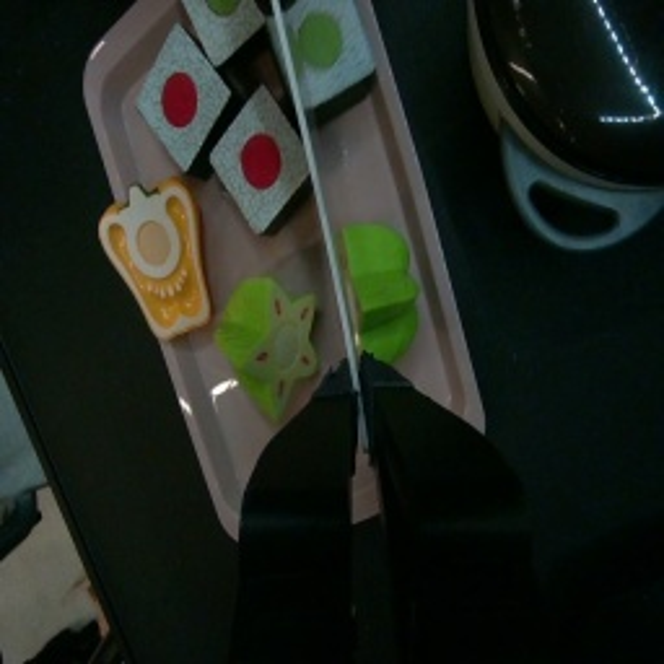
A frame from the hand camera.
### Give me the depth of the spot at pixel (621, 110).
12.6 centimetres

### Figure out the depth difference between the spot at pixel (24, 398) and the closer spot at pixel (501, 509)
23.7 centimetres

### distance from the spot at pixel (208, 66) to the spot at pixel (621, 110)?
19.1 centimetres

### Looking at this photo, what's the depth of the spot at pixel (265, 216)?
21.5 centimetres

### Distance of the spot at pixel (522, 437) from the lens?
21.1 centimetres

